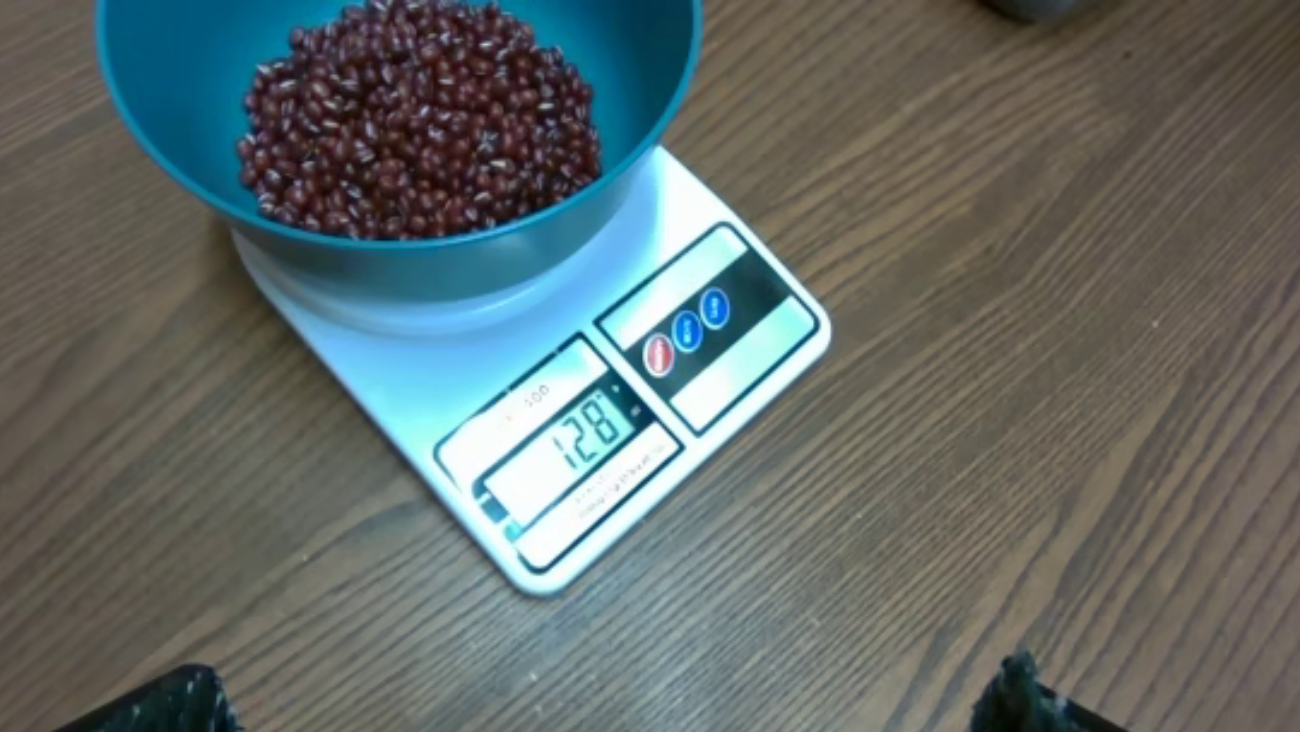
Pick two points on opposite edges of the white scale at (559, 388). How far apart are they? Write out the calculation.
True size ≈ 14.9 cm
Edges: (383, 428), (684, 170)
Apparent size = √((684 - 383)² + (428 - 170)²) = 396 px
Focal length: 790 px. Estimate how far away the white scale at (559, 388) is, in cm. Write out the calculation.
Depth = focal length · true size / apparent size = 790 · 14.9 / 396 = 29.7 cm
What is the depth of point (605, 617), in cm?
26.5
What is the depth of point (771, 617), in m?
0.269
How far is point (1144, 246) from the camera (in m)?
0.333
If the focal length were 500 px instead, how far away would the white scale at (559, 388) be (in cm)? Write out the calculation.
Depth = focal length · true size / apparent size = 500 · 14.9 / 396 = 18.8 cm
